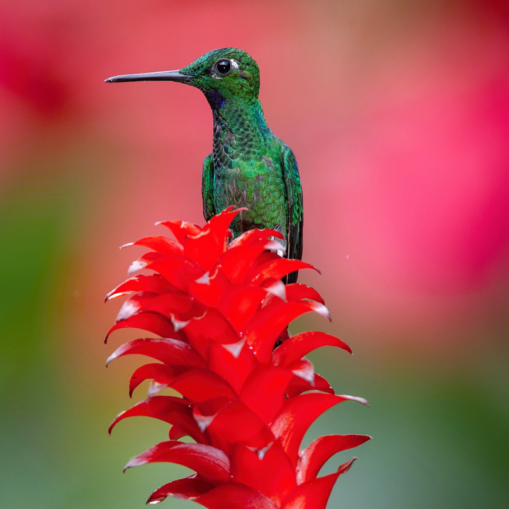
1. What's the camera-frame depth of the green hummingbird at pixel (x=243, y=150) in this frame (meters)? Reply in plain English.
Somewhere near 0.331 m.
